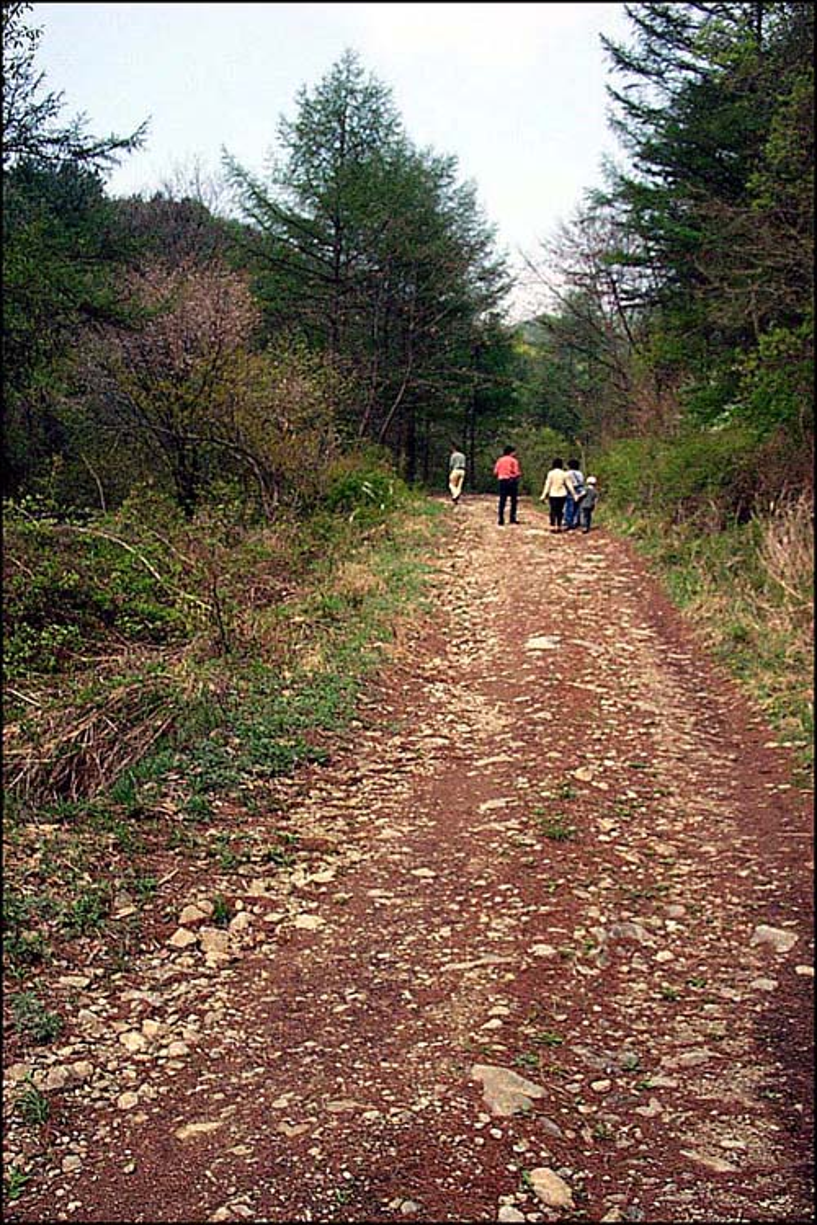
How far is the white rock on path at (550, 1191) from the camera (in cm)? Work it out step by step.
Opposite edges: (532, 1170), (573, 1208)
True size ≈ 16.8 cm
Apparent size = √((573 − 532)² + (1208 − 1170)²) = 56 px
Focal length ≈ 1080 px
Depth = focal length × true size ÷ apparent size = 1080 × 16.8 ÷ 56 = 324.0 cm
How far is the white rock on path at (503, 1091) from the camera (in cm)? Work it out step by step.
Opposite edges: (470, 1073), (532, 1107)
True size ≈ 24.8 cm
Apparent size = √((532 − 470)² + (1107 − 1073)²) = 71 px
Depth = focal length × true size ÷ apparent size = 1080 × 24.8 ÷ 71 = 377.2 cm
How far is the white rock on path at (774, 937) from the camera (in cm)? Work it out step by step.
Opposite edges: (752, 933), (795, 945)
True size ≈ 19.7 cm
Apparent size = √((795 − 752)² + (945 − 933)²) = 45 px
Depth = focal length × true size ÷ apparent size = 1080 × 19.7 ÷ 45 = 472.8 cm
